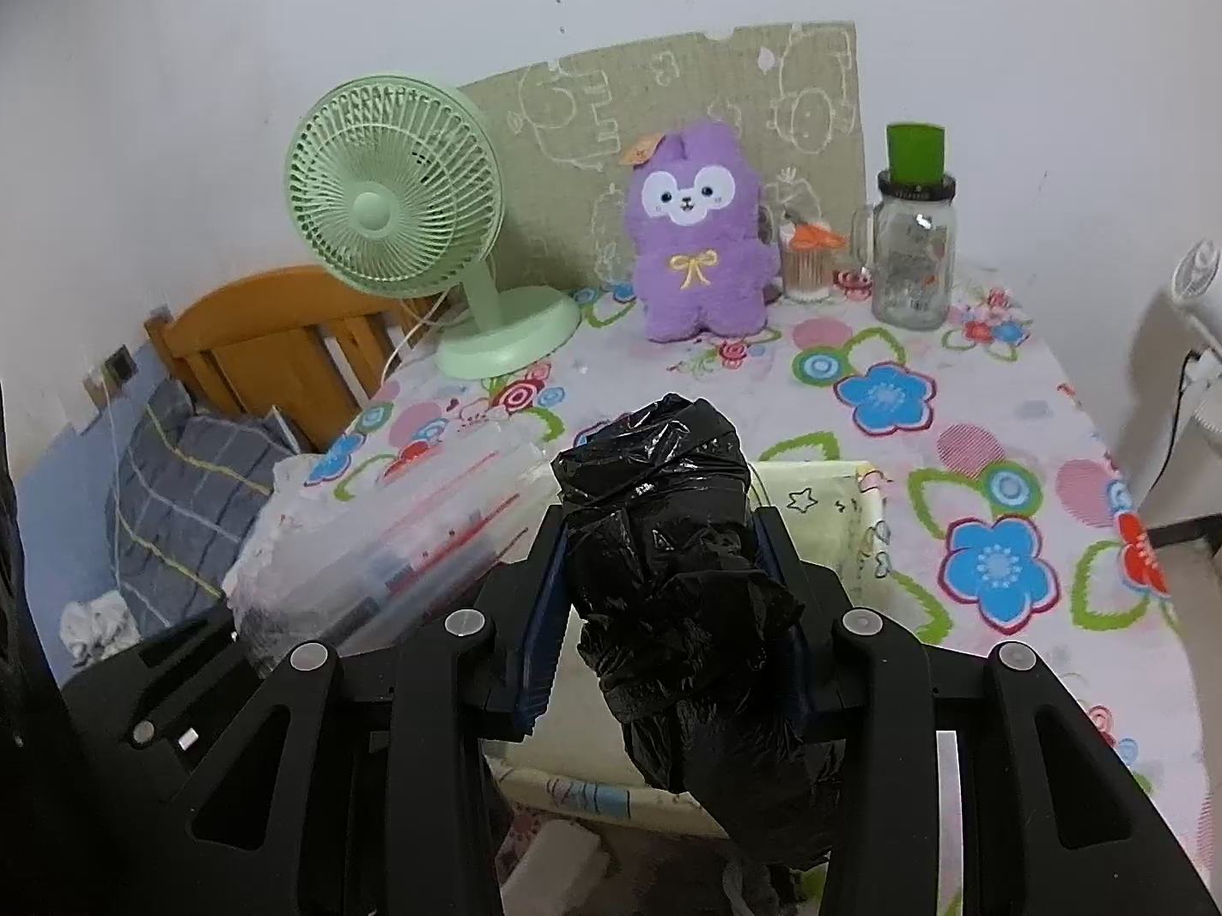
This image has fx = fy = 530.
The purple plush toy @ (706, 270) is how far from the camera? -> Roughly 47 centimetres.
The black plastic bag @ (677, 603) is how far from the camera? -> Roughly 8 centimetres.
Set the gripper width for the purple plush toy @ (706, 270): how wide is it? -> Roughly 12 centimetres.
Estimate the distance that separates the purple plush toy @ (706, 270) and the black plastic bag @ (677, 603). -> Roughly 42 centimetres.
